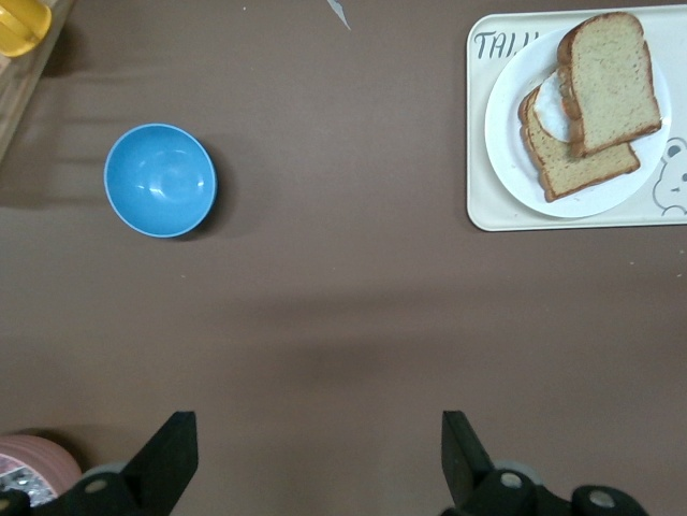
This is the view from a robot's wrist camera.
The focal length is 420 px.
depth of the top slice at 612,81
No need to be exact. 469 mm
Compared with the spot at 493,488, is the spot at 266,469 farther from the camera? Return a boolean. true
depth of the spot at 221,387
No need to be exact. 593 mm
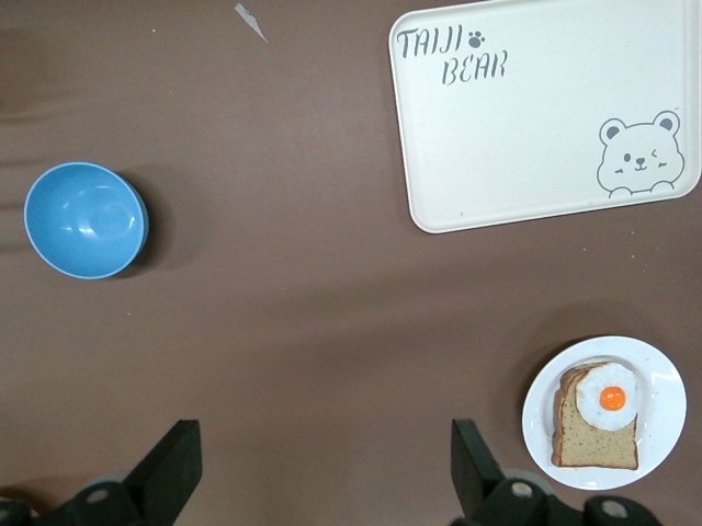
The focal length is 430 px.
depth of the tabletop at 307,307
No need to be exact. 566 mm
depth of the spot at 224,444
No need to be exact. 595 mm
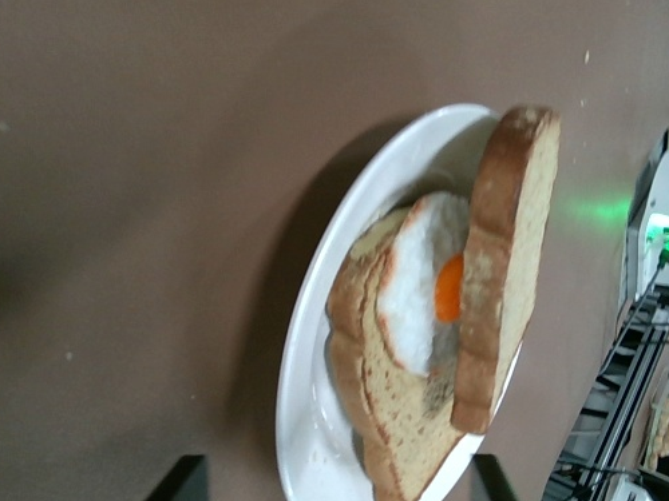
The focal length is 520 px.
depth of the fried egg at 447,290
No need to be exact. 243 mm
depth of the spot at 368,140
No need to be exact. 239 mm
